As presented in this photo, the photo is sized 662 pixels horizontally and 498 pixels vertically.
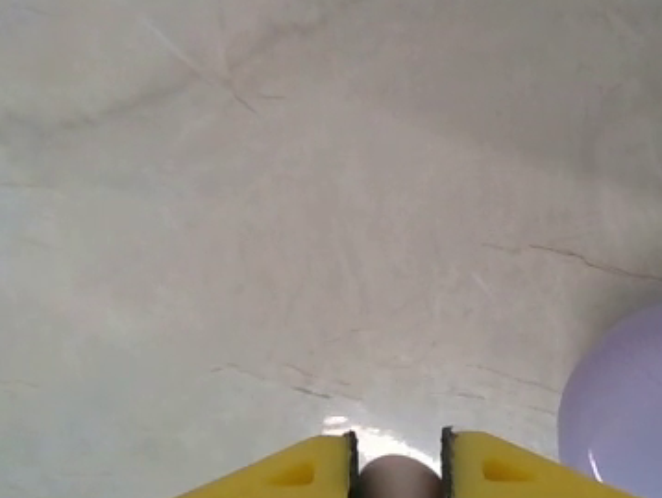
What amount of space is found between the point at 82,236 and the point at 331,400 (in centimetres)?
7.8

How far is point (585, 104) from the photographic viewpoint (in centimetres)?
12.8

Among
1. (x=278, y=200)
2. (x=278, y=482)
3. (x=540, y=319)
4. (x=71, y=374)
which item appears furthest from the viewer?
(x=71, y=374)

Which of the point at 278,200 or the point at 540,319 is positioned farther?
the point at 278,200

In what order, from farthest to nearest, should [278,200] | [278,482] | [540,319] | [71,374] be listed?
1. [71,374]
2. [278,200]
3. [540,319]
4. [278,482]

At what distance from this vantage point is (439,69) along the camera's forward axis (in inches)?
5.46

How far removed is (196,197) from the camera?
0.563 feet

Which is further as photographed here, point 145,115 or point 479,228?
point 145,115

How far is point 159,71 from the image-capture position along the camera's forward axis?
0.170 metres

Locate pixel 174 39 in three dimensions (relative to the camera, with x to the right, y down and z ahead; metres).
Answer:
(-0.035, -0.048, 0.166)

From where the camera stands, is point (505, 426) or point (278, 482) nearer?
point (278, 482)

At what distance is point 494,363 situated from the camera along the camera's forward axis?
146mm

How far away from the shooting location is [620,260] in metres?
0.130

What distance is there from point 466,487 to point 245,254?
10.2cm

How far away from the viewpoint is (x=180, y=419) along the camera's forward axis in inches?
7.37

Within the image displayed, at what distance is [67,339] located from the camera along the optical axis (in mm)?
200

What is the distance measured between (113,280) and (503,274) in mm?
100

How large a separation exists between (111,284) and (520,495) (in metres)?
0.139

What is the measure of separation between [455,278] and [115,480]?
0.114 meters

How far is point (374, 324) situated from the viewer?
0.157m

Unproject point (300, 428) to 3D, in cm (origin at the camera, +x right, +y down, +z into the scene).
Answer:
(-0.7, 4.1, 17.1)

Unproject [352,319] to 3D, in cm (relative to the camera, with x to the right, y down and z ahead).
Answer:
(0.5, 1.5, 15.9)

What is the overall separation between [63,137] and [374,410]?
0.103m
